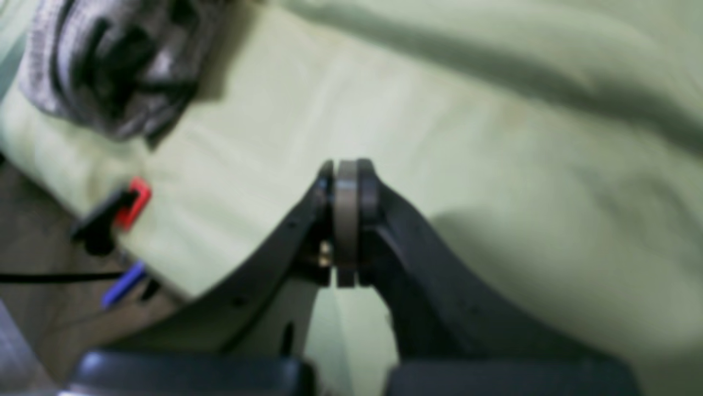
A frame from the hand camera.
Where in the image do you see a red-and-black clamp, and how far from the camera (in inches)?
119,211, 8.8 inches

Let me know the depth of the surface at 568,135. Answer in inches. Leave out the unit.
5.8

